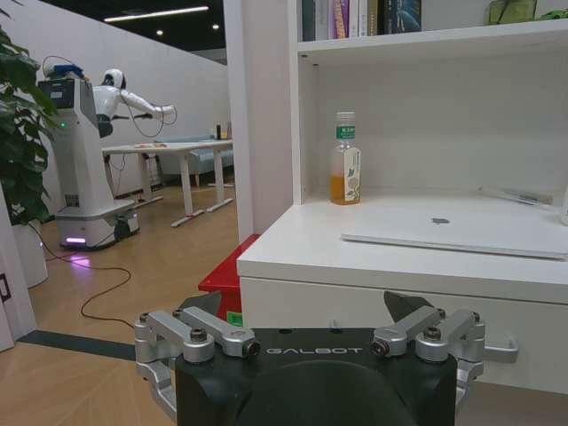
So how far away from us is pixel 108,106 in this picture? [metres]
2.68 m

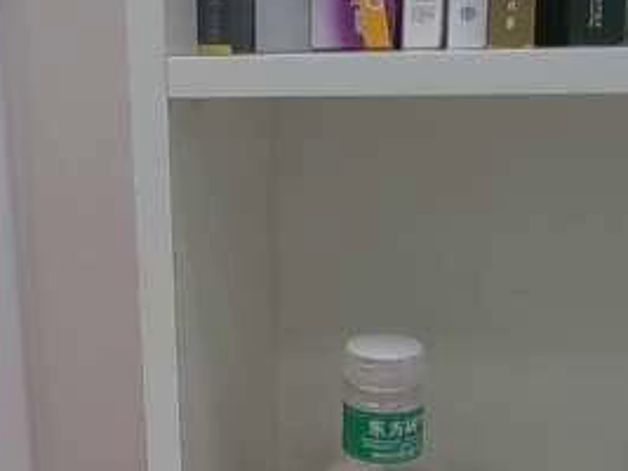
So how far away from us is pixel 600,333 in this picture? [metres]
0.61 m

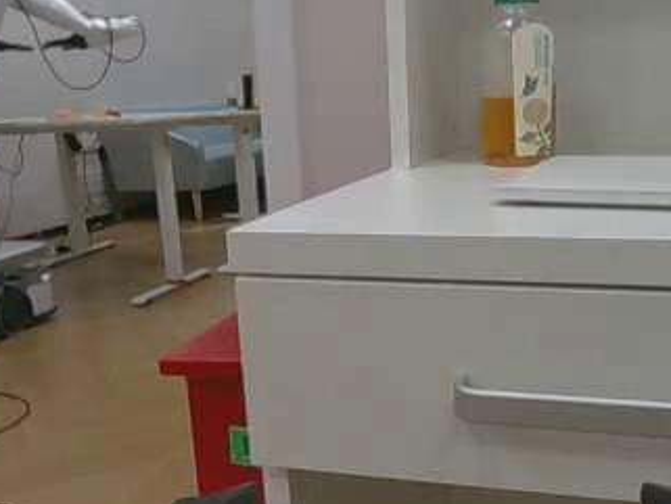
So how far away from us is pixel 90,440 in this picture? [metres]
1.92 m

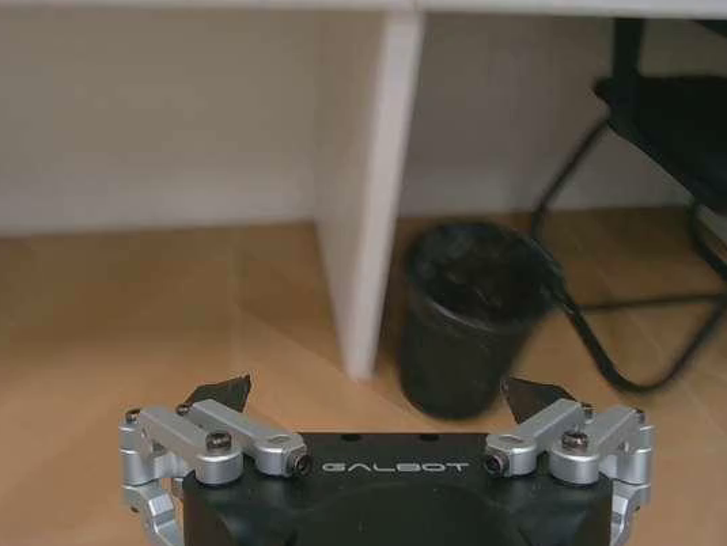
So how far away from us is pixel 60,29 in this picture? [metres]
0.85 m

